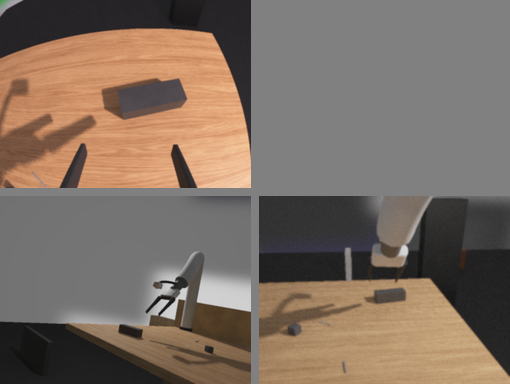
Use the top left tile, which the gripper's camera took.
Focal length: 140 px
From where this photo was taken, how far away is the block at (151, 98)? That's 21.4 cm.
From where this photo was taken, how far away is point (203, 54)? That's 29.4 cm.
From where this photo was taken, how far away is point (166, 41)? That's 31.7 cm.
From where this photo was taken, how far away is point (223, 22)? That's 179.9 cm.
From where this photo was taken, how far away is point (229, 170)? That's 17.9 cm.
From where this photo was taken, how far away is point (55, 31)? That's 188.7 cm.
